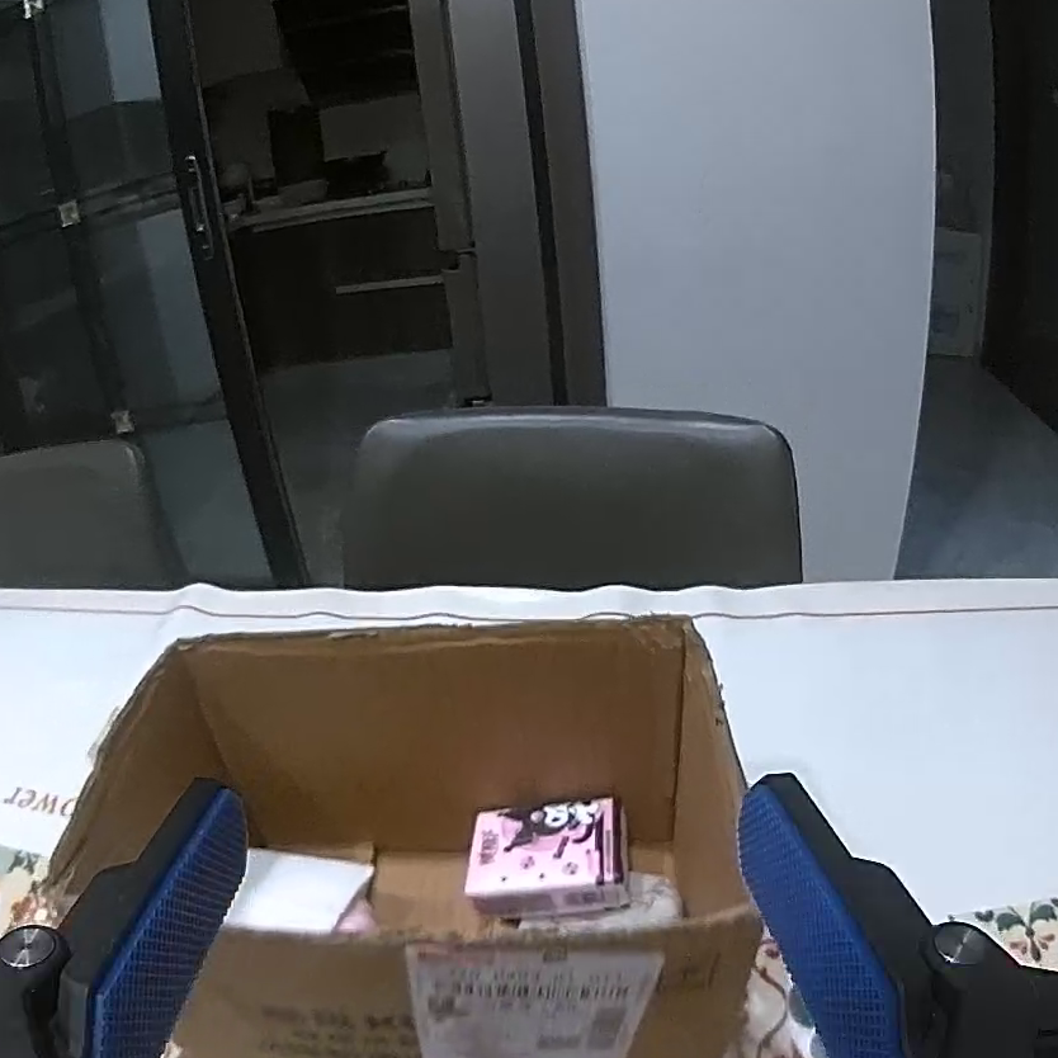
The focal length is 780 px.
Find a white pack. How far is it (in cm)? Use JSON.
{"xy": [296, 886], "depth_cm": 31.3}
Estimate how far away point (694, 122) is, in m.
1.055
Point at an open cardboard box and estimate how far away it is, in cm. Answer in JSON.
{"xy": [478, 1020], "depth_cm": 22.3}
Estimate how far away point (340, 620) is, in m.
0.595
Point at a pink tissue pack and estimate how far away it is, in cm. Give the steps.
Location: (549, 851)
Edge pixels: (467, 868), (626, 851)
Size in the image = √((626 - 467)² + (868 - 851)²) = 160 px
True size ≈ 7.1 cm
Distance = focal length · true size / size in the image = 780 · 7.1 / 160 = 34.6 cm
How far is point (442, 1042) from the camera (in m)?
0.236
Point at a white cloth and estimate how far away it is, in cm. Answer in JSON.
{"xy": [921, 700], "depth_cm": 44.4}
